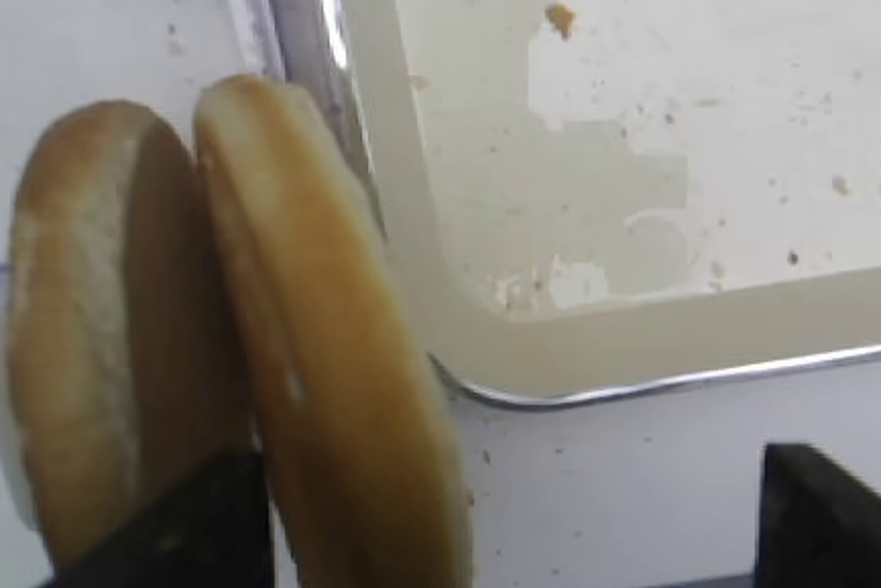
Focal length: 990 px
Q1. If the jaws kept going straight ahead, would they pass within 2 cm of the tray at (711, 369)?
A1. no

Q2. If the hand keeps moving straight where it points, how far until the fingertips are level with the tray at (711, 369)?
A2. Estimated 0.071 m.

